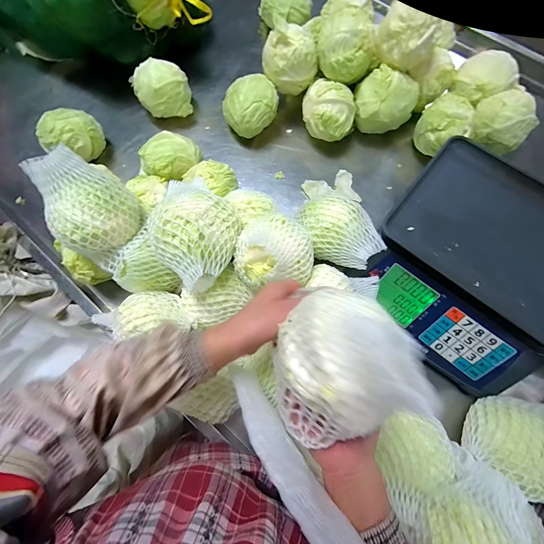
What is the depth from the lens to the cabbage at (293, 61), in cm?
57.2
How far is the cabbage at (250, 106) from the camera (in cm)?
62.4
